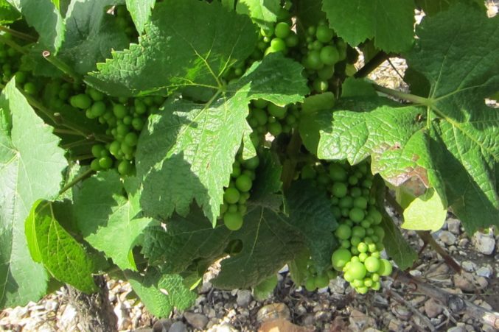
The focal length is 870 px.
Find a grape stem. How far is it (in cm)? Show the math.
Pixel: (291, 160)
Edges: (284, 191), (297, 130)
Apparent span = √((297 − 284)² + (191 − 130)²) = 62 px
True span ≈ 5.6 cm
Depth = focal length × true span / apparent span = 870 × 5.6 / 62 = 78.6 cm
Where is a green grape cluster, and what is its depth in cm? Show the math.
Pixel: (357, 227)
Edges: (346, 164), (367, 291)
Apparent span = √((367 − 346)² + (291 − 164)²) = 129 px
True span ≈ 10.9 cm
Depth = focal length × true span / apparent span = 870 × 10.9 / 129 = 73.5 cm
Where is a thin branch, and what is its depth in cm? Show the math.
Pixel: (402, 95)
Edges: (372, 85), (430, 103)
Apparent span = √((430 − 372)² + (103 − 85)²) = 61 px
True span ≈ 5.1 cm
Depth = focal length × true span / apparent span = 870 × 5.1 / 61 = 72.7 cm
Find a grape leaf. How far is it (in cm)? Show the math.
Pixel: (207, 139)
Edges: (141, 202), (290, 59)
Apparent span = √((290 − 141)² + (202 − 59)²) = 207 px
True span ≈ 15.9 cm
Depth = focal length × true span / apparent span = 870 × 15.9 / 207 = 66.8 cm
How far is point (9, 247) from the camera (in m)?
0.722
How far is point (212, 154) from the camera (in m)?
0.664
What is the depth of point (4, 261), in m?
0.725
